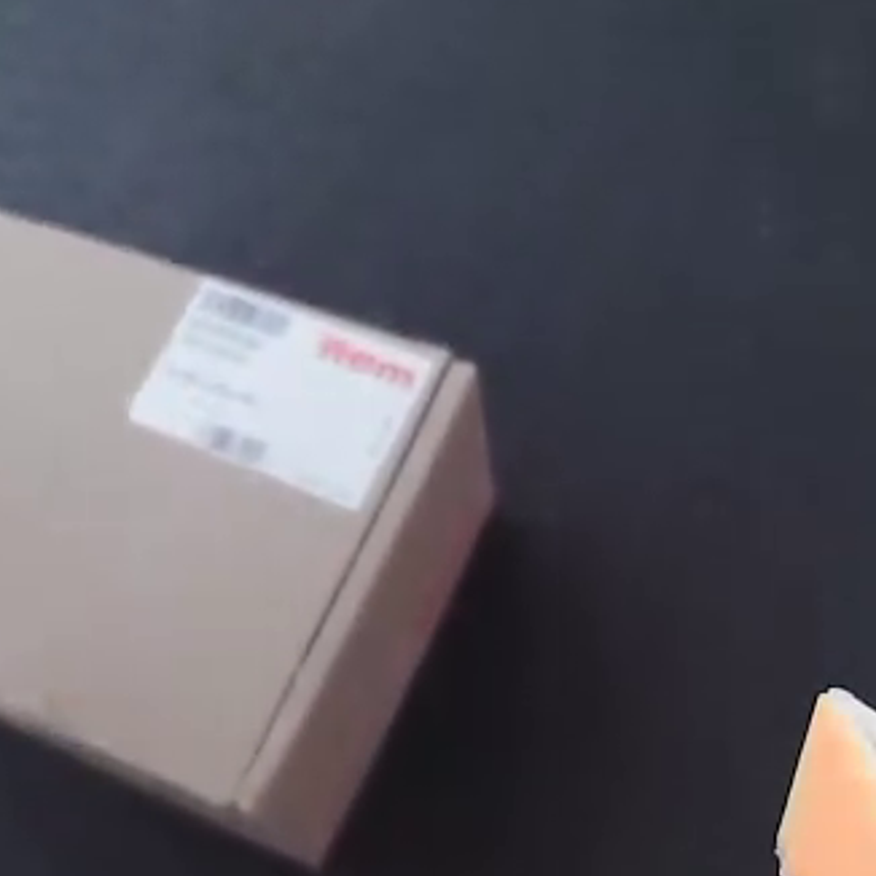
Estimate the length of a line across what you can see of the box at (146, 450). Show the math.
True size ≈ 13.0 cm
Edges: (13, 726), (228, 284)
Size in the image = √((228 - 13)² + (726 - 284)²) = 492 px
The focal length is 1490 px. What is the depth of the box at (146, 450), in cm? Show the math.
Depth = focal length · true size / size in the image = 1490 · 13.0 / 492 = 39.4 cm
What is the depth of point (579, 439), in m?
0.456
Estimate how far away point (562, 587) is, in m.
0.437
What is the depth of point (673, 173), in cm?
48.8
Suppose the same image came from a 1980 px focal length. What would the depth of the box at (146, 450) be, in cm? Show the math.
Depth = focal length · true size / size in the image = 1980 · 13.0 / 492 = 52.3 cm
